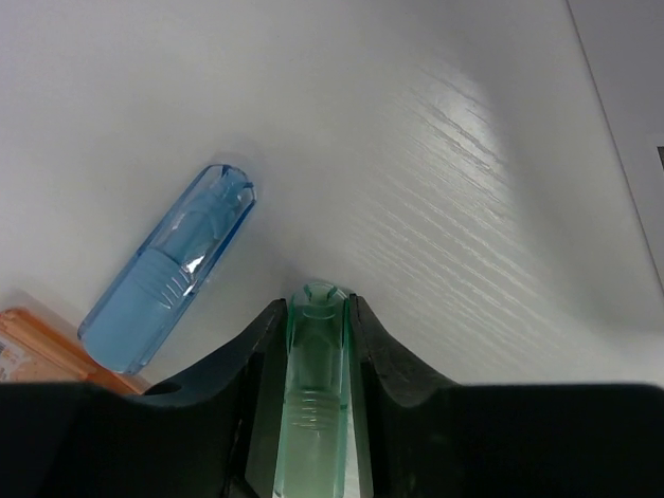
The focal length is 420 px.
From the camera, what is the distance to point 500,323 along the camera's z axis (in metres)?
0.145

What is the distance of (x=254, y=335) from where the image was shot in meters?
0.106

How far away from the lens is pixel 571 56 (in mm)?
126

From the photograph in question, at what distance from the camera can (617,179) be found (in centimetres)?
13.3

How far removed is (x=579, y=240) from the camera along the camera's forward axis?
0.451 ft

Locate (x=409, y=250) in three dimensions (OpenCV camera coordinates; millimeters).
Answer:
(26, 0, 142)

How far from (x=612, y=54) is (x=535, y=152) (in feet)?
0.107

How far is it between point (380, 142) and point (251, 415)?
9.3 centimetres

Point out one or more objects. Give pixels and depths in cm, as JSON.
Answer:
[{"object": "table", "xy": [469, 154], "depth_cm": 13.5}]

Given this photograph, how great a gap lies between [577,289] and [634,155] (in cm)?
4.6

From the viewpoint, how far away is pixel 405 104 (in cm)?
13.3

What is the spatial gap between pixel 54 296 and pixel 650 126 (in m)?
0.203

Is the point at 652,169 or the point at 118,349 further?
the point at 118,349

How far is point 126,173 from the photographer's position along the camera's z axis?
144 mm

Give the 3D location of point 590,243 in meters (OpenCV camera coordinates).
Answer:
(0.086, -0.002, 0.137)

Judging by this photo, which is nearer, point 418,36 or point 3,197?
point 418,36

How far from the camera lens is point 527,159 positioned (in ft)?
0.438
